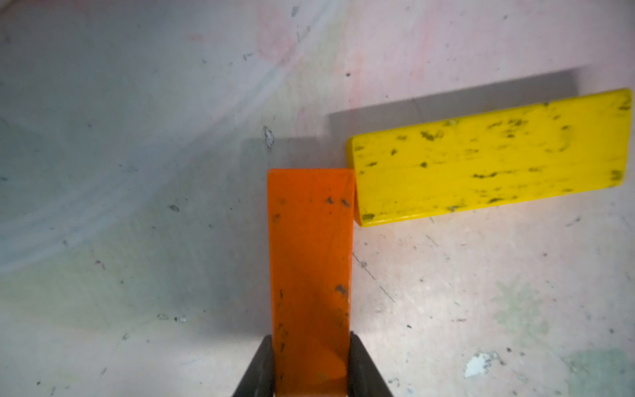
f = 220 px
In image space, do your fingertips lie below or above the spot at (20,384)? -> Above.
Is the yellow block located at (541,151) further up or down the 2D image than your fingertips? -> Up.
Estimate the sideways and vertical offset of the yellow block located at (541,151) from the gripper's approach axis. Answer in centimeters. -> Right: 7.5 cm, up: 7.2 cm.
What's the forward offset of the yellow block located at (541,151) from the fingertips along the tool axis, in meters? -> 0.011 m.
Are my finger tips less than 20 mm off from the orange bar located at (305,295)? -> No.
